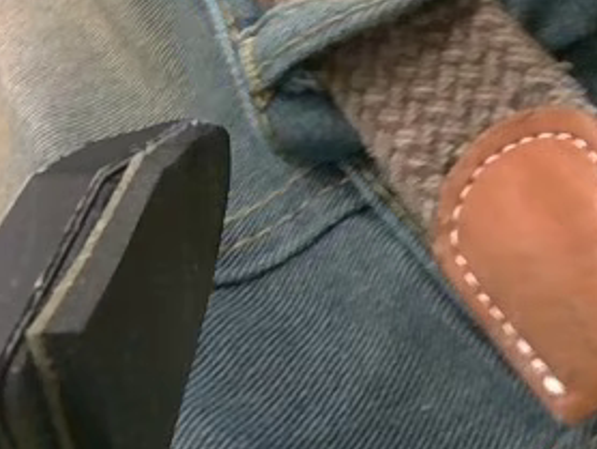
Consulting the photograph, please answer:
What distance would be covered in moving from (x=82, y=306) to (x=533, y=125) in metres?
0.058

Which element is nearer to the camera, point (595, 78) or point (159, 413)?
point (159, 413)

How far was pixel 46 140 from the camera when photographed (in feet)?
0.491

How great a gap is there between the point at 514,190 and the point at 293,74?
0.036 m

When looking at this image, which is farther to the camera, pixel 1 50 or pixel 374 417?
pixel 1 50

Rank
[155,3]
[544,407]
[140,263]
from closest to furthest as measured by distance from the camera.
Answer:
[140,263]
[544,407]
[155,3]

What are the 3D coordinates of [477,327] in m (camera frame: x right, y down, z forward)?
(0.024, 0.013, 0.111)

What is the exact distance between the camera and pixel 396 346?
0.386 ft

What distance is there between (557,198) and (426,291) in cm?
2.7

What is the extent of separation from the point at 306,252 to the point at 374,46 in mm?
32

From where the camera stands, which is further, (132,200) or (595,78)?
(595,78)

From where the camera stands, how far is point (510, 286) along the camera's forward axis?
0.099 m

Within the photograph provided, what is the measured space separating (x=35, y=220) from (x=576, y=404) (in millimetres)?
61

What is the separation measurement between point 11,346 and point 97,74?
0.096 m

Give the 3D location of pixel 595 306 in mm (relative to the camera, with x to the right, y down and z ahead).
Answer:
(34, 9, 94)

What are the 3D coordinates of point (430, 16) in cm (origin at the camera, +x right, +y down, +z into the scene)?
(1.7, -2.8, 10.9)

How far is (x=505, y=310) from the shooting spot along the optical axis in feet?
0.326

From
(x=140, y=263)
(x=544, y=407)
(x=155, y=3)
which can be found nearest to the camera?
(x=140, y=263)

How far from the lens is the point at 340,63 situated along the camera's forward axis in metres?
0.113

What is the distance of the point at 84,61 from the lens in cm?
15.3

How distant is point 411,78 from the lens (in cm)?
10.9

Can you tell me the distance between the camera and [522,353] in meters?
0.099

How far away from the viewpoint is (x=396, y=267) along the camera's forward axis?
4.70 inches
